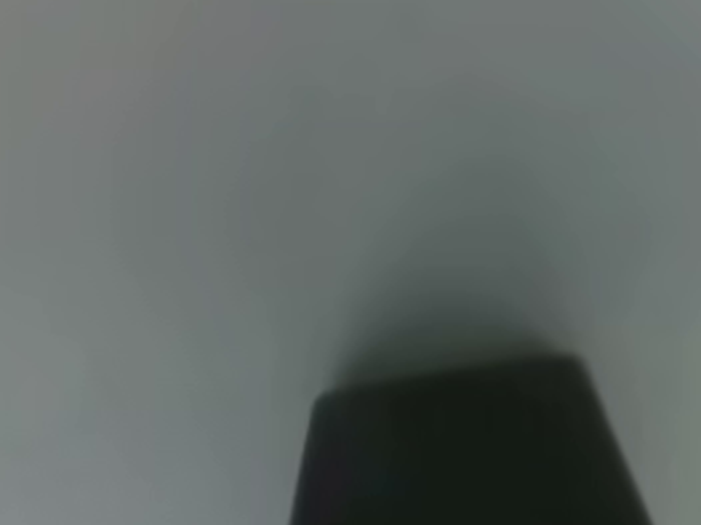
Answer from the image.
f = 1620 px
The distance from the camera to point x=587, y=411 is 168 mm.
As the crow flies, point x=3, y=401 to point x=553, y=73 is 73 mm.
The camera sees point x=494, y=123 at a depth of 181 mm.
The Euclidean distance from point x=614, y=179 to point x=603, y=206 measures 3 mm.
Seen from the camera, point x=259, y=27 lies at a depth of 179 mm.
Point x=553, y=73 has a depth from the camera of 180 mm.
